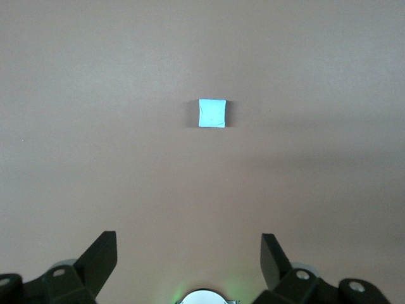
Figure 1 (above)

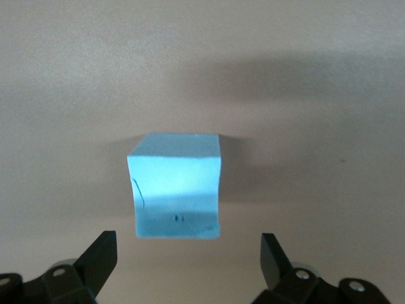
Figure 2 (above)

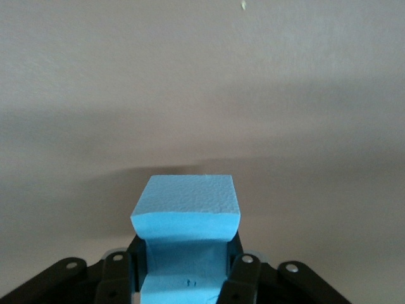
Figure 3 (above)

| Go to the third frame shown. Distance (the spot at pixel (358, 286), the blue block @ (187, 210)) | 281 mm. |
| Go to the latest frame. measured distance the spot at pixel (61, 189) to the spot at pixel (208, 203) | 157 mm. |
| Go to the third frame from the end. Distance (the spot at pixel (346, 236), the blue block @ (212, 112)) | 492 mm. |
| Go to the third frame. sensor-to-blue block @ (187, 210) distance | 133 mm. |
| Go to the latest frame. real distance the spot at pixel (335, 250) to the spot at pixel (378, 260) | 60 mm. |
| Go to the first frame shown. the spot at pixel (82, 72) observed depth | 600 mm. |
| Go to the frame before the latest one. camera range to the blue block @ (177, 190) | 145 mm. |
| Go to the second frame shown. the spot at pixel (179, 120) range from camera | 201 mm. |
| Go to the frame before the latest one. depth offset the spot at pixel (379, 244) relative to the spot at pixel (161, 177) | 92 mm. |
